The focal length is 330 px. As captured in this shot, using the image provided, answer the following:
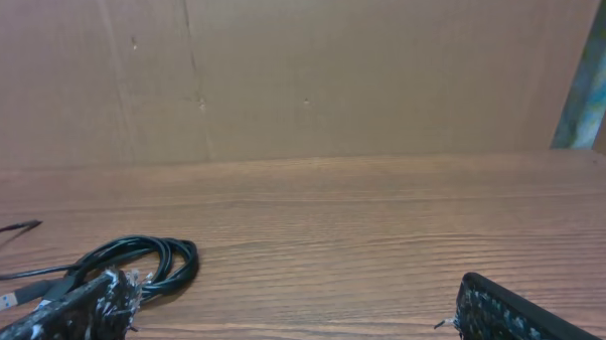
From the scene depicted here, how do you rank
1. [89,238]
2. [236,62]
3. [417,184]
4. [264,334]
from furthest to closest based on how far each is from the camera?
1. [236,62]
2. [417,184]
3. [89,238]
4. [264,334]

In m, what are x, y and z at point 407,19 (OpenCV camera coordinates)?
(0.173, -0.250, 0.539)

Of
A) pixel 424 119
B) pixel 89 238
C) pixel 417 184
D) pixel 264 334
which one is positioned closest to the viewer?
pixel 264 334

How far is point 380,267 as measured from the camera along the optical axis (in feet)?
1.188

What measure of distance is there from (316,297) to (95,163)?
55.3 centimetres

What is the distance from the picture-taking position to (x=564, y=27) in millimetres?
545

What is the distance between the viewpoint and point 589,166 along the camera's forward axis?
56.1 centimetres

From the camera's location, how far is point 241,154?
2.101 feet

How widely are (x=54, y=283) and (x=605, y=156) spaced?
87.2 cm

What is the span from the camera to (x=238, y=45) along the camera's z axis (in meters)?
0.557

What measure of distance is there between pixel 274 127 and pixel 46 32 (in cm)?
41.8

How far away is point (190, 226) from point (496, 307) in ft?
1.379

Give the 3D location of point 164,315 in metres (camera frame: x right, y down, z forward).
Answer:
(-0.134, 0.141, 0.313)

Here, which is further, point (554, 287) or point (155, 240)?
point (155, 240)

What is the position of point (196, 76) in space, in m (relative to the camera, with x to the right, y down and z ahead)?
(-0.190, -0.166, 0.579)

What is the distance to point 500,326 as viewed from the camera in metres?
0.076

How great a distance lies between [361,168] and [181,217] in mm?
313

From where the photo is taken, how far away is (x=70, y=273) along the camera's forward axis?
1.101 feet

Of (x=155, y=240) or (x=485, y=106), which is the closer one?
(x=155, y=240)

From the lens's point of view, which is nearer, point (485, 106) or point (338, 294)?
point (338, 294)

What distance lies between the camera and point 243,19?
0.540 m

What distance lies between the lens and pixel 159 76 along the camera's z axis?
1.898 ft

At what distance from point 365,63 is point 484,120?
253mm
